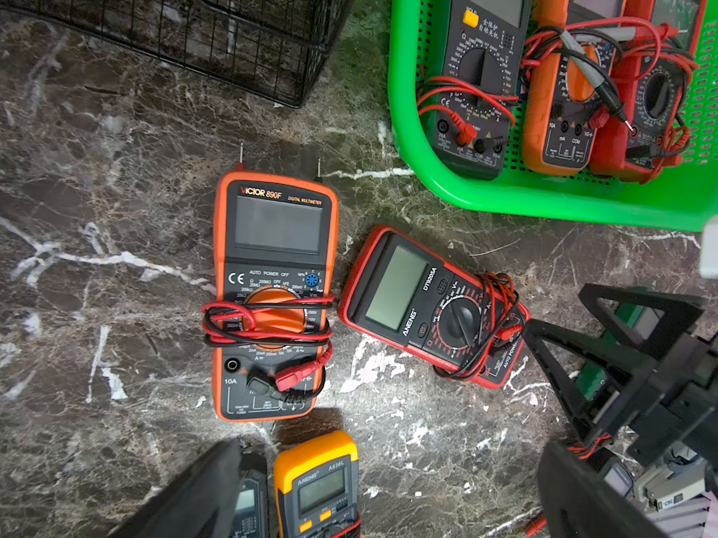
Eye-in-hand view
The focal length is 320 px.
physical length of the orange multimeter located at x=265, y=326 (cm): 16.7
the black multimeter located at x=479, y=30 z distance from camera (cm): 25.0
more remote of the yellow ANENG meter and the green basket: green basket
